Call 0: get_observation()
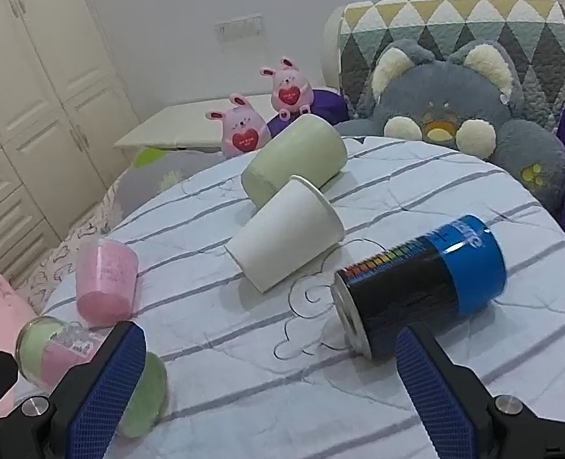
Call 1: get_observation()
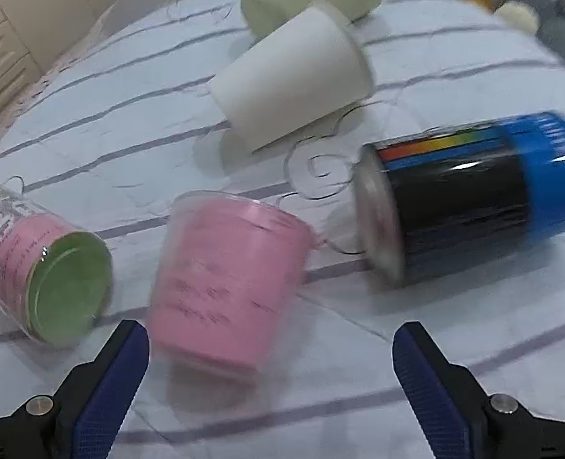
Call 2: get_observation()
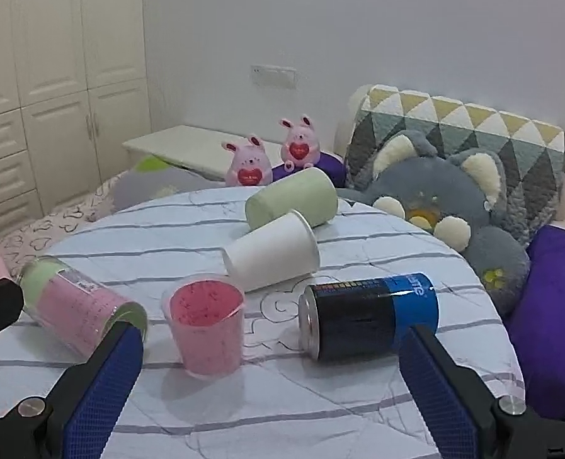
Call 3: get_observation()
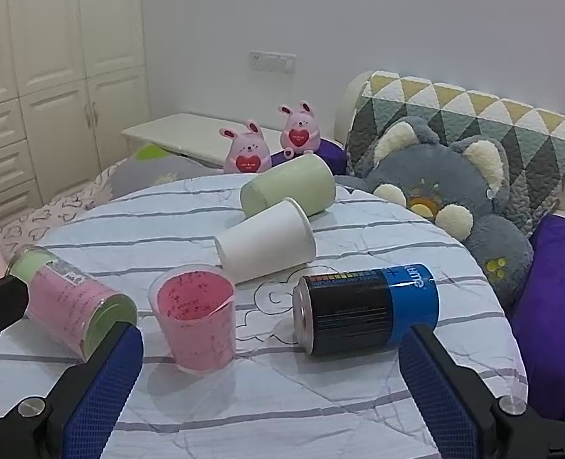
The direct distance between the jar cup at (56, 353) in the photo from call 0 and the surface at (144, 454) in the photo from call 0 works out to 4.0 inches.
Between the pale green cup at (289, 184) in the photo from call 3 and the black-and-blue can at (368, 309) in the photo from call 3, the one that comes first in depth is the black-and-blue can.
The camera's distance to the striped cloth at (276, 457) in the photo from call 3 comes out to 8.9 inches.
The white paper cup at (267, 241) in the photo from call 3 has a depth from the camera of 14.8 inches.
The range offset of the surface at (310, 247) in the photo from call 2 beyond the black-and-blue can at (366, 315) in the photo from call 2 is 3.7 inches.
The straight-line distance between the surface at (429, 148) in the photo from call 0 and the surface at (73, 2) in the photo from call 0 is 81.5 inches.
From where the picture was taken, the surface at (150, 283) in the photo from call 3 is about 15.3 inches away.
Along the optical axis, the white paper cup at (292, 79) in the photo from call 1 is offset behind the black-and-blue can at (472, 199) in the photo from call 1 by 2.6 inches.
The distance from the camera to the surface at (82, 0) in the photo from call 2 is 62.0 inches.
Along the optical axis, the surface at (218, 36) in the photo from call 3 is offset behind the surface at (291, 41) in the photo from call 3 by 8.4 inches.
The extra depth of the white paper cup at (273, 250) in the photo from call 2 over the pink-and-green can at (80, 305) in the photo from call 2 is 4.1 inches.
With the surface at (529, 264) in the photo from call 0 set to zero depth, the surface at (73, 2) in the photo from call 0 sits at 52.6 inches.
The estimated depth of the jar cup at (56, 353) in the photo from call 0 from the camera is 9.8 inches.
